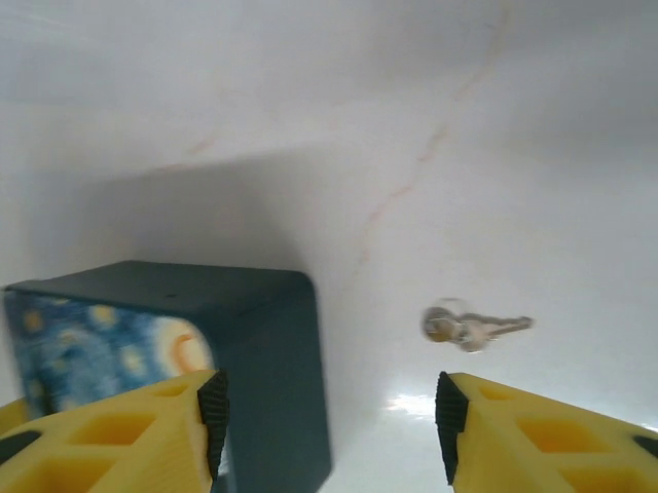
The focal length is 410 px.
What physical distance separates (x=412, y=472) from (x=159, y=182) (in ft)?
0.725

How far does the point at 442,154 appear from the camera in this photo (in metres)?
0.164

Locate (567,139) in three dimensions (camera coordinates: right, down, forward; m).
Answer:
(0.085, -0.038, 0.142)

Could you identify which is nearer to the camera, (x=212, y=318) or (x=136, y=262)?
(x=212, y=318)

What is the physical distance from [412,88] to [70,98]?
0.833 ft

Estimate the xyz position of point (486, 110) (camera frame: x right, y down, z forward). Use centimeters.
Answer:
(6.1, -5.2, 15.3)

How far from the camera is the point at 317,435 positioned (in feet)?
0.688

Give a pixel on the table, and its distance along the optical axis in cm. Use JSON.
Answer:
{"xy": [309, 92], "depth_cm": 18.9}

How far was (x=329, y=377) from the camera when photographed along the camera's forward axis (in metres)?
0.216

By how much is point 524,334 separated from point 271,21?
0.181 metres

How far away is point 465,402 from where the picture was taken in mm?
77

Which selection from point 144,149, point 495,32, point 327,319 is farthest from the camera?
point 144,149

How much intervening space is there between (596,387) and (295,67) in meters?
0.186

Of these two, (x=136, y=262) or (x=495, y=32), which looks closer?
(x=495, y=32)

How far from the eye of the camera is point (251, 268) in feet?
0.743

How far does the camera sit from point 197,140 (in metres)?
0.231

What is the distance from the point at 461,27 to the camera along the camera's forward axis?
0.152m

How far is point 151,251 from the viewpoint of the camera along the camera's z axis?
272 mm
